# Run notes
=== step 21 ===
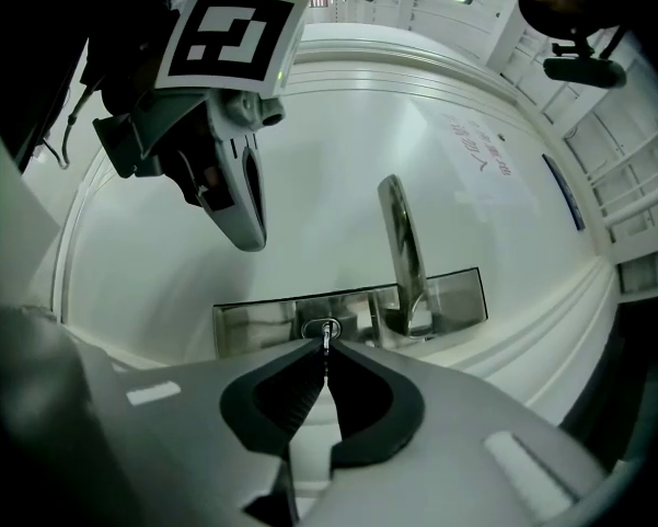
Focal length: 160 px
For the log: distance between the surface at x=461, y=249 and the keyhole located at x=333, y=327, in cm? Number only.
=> 18.6
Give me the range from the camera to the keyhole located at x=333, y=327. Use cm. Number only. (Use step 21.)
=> 15.4
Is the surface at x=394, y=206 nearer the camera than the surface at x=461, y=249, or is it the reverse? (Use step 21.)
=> surface at x=394, y=206
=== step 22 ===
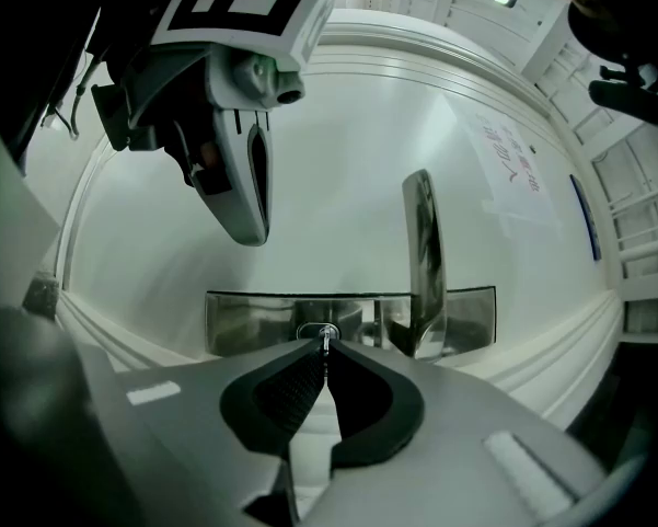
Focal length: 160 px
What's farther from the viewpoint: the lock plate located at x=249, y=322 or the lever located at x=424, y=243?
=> lock plate
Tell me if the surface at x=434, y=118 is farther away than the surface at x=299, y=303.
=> yes
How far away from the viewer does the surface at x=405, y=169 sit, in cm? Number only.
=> 17.5
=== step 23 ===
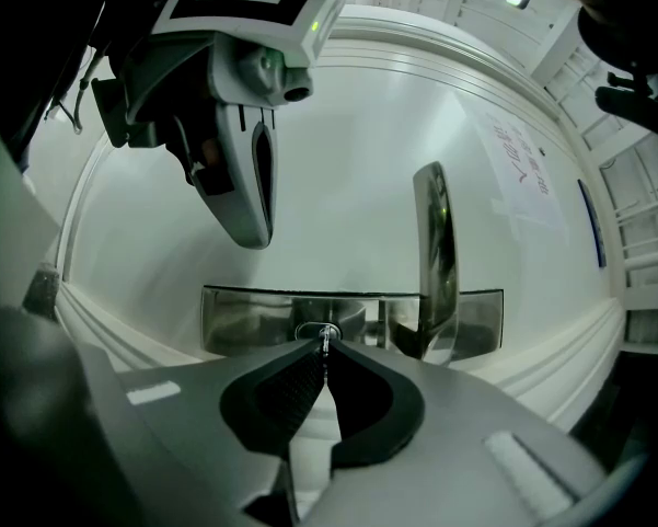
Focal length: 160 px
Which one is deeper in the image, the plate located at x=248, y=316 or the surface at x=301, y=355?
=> plate located at x=248, y=316
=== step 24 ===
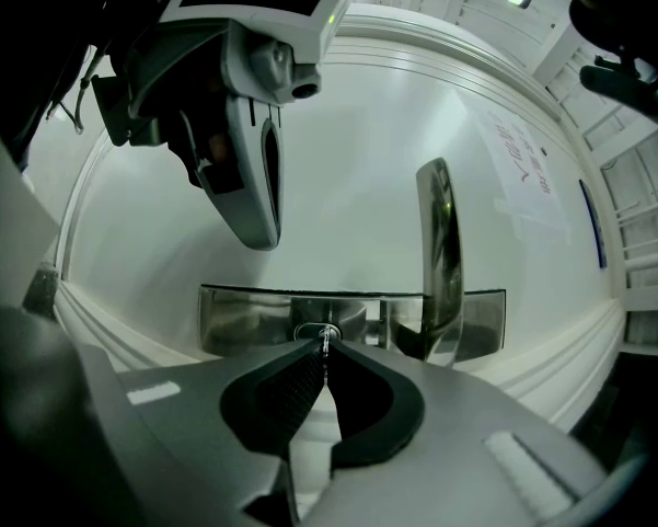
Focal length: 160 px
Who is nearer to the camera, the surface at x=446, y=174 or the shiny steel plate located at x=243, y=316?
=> surface at x=446, y=174
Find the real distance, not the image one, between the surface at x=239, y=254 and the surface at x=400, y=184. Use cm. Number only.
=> 18.5
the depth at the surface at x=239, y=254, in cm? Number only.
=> 15.7
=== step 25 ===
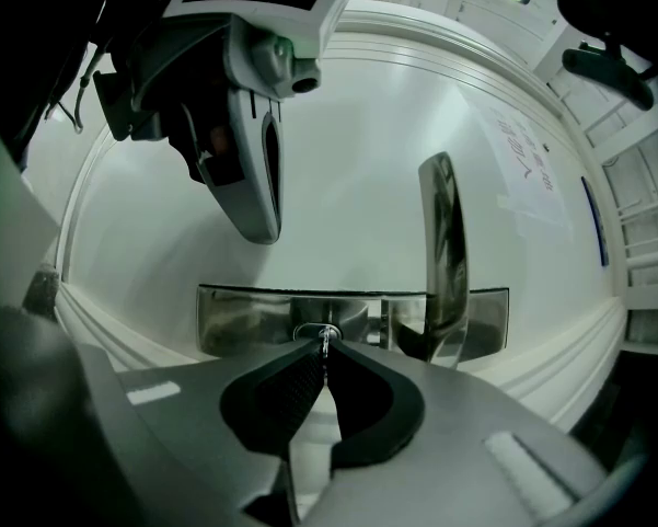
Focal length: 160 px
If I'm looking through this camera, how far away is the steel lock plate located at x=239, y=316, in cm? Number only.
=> 13.9
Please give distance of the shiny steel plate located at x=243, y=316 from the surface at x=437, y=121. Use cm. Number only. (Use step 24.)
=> 34.7
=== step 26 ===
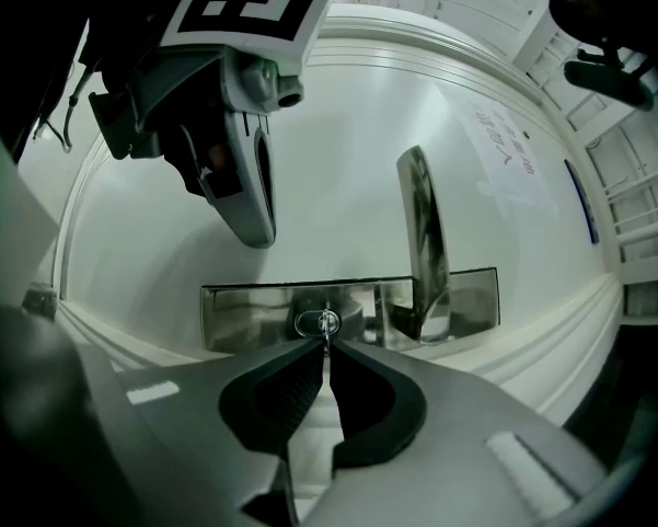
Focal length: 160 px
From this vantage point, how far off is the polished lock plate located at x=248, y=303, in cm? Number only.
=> 14.9
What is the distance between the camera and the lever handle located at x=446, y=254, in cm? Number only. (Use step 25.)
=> 7.5
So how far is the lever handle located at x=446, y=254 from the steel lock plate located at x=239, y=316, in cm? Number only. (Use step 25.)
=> 16.6
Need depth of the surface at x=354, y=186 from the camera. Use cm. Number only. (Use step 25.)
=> 15.3
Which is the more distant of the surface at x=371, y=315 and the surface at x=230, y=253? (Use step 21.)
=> surface at x=230, y=253
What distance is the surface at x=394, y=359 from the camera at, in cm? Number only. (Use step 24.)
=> 8.1
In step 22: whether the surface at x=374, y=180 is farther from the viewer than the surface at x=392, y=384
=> yes
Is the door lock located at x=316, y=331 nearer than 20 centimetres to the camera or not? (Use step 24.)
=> yes
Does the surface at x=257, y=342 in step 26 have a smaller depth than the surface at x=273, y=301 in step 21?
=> yes
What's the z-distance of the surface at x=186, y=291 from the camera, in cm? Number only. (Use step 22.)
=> 16.6
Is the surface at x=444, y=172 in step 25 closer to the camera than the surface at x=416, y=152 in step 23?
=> yes
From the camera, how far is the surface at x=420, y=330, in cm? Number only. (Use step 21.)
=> 10.6
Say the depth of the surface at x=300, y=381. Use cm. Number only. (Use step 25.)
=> 7.8
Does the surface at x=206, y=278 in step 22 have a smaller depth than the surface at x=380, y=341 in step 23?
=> no
